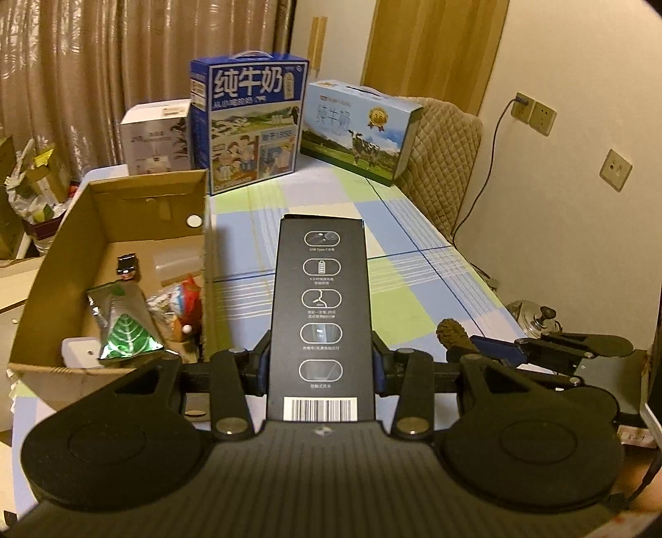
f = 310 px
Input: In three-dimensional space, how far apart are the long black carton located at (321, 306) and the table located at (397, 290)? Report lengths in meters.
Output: Roughly 0.390 m
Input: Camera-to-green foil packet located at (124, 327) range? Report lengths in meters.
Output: Roughly 0.299 m
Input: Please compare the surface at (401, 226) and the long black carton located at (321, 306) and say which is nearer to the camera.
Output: The long black carton located at (321, 306)
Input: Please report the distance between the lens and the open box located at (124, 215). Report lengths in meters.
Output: Roughly 0.441 m
